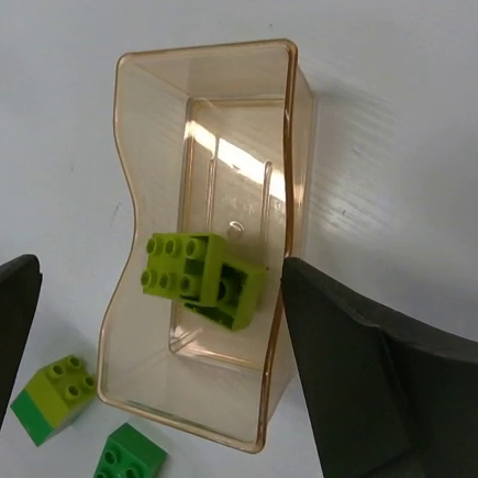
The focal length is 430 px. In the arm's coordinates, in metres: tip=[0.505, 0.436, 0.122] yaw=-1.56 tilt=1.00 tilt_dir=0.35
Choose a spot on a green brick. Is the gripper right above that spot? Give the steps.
Green brick: at (37, 428)
Spot straight below the gripper: (211, 258)
Offset right in the picture ≈ -0.123 m
Offset up in the picture ≈ -0.108 m
Picture right, in the arm's axes = (cos(yaw), sin(yaw)) = (cos(-1.56), sin(-1.56)) = (0.011, -1.000)
Picture up, in the arm's axes = (-sin(yaw), cos(yaw)) = (1.000, 0.011)
Move = offset right * picture right + offset up * picture up = -0.123 * (0.011, -1.000) + (-0.108) * (1.000, 0.011) = (-0.109, 0.122) m
Goal = tip + move = (0.505, 0.436) + (-0.109, 0.122) = (0.396, 0.558) m
Length of the move = sqrt((-0.109)^2 + 0.122^2) = 0.164 m
Lined up (within 0.02 m)? 0.164 >= 0.02, so no
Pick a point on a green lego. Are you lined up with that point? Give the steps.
Green lego: at (130, 455)
Spot straight below the gripper: (211, 258)
Offset right in the picture ≈ -0.065 m
Offset up in the picture ≈ -0.117 m
Picture right, in the arm's axes = (cos(yaw), sin(yaw)) = (cos(-1.56), sin(-1.56)) = (0.011, -1.000)
Picture up, in the arm's axes = (-sin(yaw), cos(yaw)) = (1.000, 0.011)
Move = offset right * picture right + offset up * picture up = -0.065 * (0.011, -1.000) + (-0.117) * (1.000, 0.011) = (-0.118, 0.064) m
Goal = tip + move = (0.505, 0.436) + (-0.118, 0.064) = (0.387, 0.500) m
Length of the move = sqrt((-0.118)^2 + 0.064^2) = 0.134 m
Lined up (within 0.02 m)? 0.134 >= 0.02, so no
